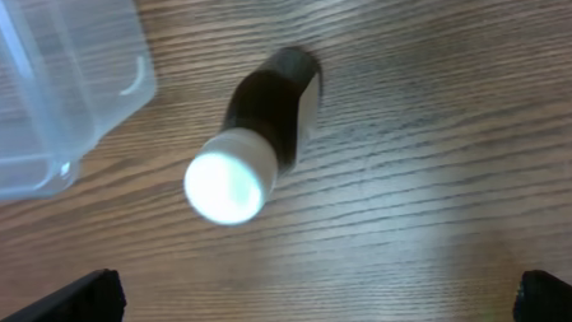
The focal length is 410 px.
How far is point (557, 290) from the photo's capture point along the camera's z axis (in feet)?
0.254

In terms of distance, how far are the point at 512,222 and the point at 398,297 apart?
0.098 metres

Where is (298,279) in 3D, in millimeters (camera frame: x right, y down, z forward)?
(10, 88, 313)

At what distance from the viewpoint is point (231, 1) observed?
0.230 meters

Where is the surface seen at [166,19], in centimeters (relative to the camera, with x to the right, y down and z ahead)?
(-7.0, -8.3, 24.4)

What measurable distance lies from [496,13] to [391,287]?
0.194m

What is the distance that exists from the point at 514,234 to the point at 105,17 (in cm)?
28.4

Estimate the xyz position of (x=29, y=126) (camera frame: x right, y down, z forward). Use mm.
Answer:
(-183, -25, 306)

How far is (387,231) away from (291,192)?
70 millimetres

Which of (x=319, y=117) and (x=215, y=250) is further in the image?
(x=215, y=250)

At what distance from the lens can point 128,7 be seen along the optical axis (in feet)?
0.798

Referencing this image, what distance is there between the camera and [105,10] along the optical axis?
0.810 ft

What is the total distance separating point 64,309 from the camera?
0.258 feet

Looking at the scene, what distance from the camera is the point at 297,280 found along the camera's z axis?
314mm

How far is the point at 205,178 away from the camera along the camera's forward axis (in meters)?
0.146

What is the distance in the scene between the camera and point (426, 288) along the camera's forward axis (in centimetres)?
29.0

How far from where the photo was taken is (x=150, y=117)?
0.278m

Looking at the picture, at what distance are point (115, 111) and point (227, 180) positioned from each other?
0.117 meters

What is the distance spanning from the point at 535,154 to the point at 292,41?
6.05 inches

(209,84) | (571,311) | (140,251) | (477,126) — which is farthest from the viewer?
(140,251)

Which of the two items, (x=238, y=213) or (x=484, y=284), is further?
(x=484, y=284)

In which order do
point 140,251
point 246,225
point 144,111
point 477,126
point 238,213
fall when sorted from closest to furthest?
point 238,213 < point 477,126 < point 144,111 < point 246,225 < point 140,251
